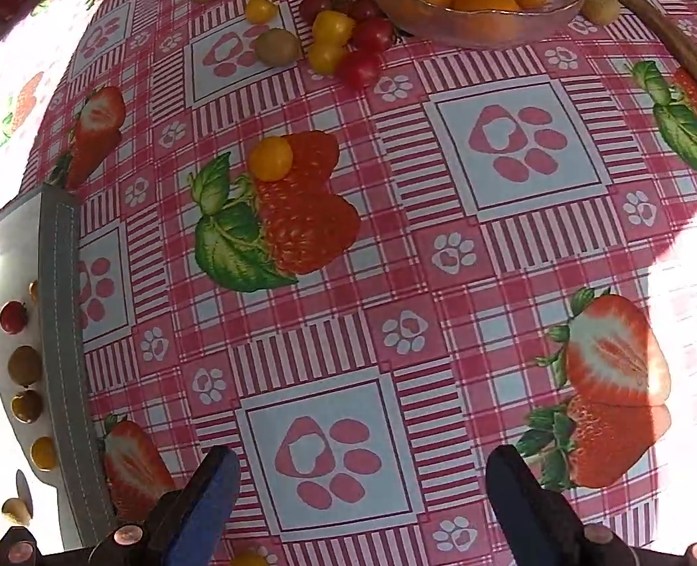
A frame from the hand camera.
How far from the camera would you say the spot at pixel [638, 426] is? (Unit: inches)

5.6

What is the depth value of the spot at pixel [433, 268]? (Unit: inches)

6.8

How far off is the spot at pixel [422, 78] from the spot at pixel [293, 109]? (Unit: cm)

6.9

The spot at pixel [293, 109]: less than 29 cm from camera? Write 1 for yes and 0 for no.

1

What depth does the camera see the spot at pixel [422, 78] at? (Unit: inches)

7.6

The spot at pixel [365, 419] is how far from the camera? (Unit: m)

0.169

